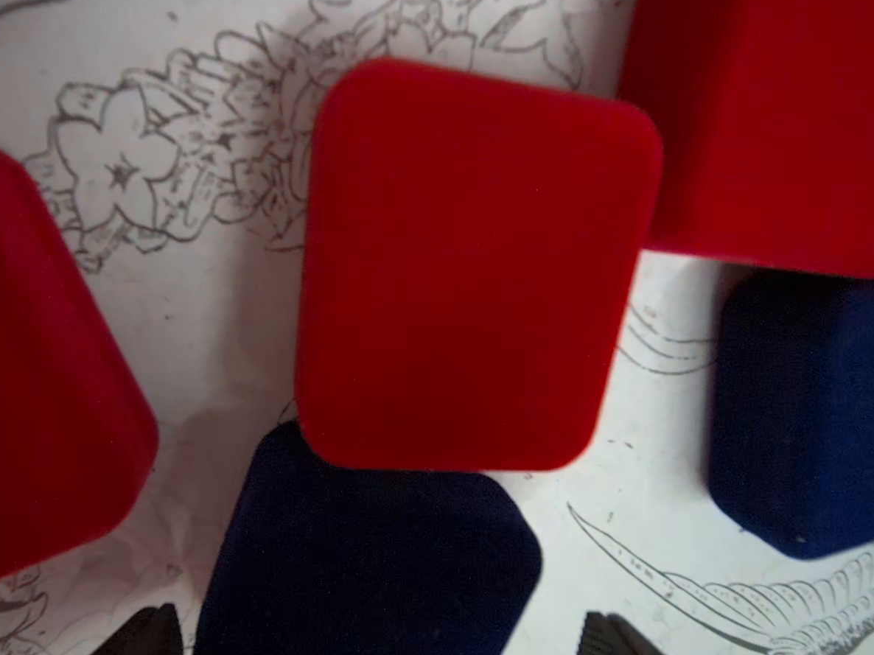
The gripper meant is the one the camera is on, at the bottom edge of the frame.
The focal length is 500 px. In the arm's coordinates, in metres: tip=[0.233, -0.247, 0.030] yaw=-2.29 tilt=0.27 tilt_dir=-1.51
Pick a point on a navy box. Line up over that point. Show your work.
Navy box: at (365, 590)
Going straight down, the gripper lands at: (384, 638)
Error right in the picture: about -0.004 m
Error up in the picture: about 0.014 m
Picture right, in the arm's axes = (cos(yaw), sin(yaw)) = (cos(-2.29), sin(-2.29)) = (-0.659, -0.752)
Picture up, in the arm's axes = (-sin(yaw), cos(yaw)) = (0.752, -0.659)
Move = error right * picture right + error up * picture up = -0.004 * (-0.659, -0.752) + 0.014 * (0.752, -0.659) = (0.013, -0.006) m
Target = tip + move = (0.233, -0.247) + (0.013, -0.006) = (0.246, -0.253) m
Distance to move = sqrt(0.013^2 + (-0.006)^2) = 0.014 m
Lined up already (within 0.02 m)? 0.014 < 0.02, so yes
